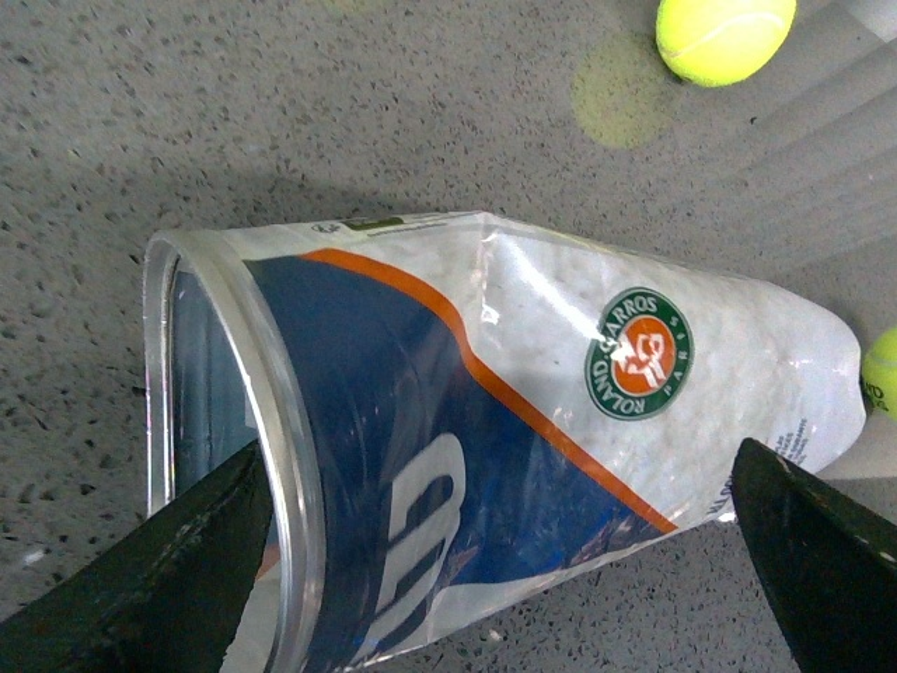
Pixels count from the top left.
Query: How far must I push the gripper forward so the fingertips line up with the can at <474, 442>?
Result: About 0.8 cm
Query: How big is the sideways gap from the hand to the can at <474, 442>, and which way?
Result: 0.4 cm left
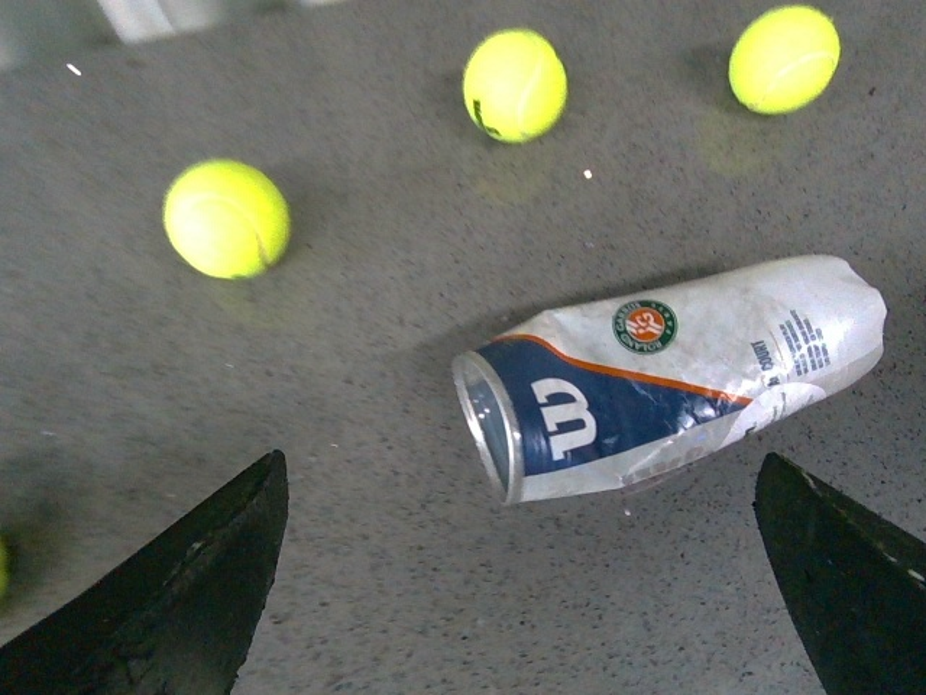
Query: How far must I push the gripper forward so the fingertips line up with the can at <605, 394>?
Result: About 13.1 cm
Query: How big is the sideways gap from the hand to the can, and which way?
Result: 5.4 cm right
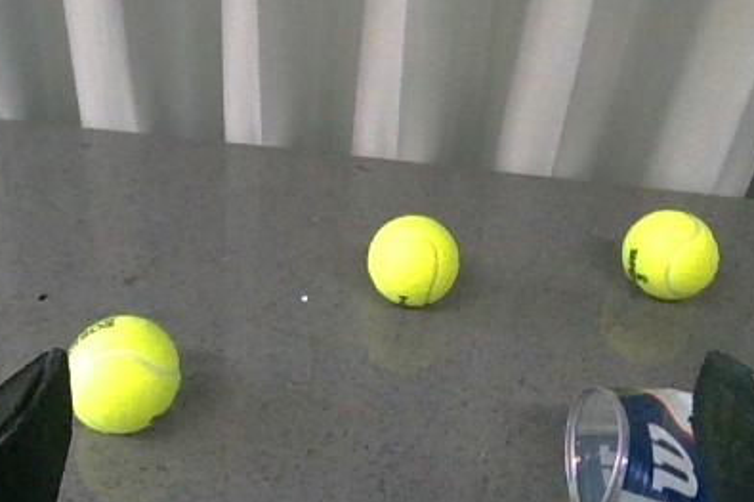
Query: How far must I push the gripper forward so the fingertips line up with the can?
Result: About 17.4 cm
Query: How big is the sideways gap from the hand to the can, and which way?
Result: 14.9 cm right
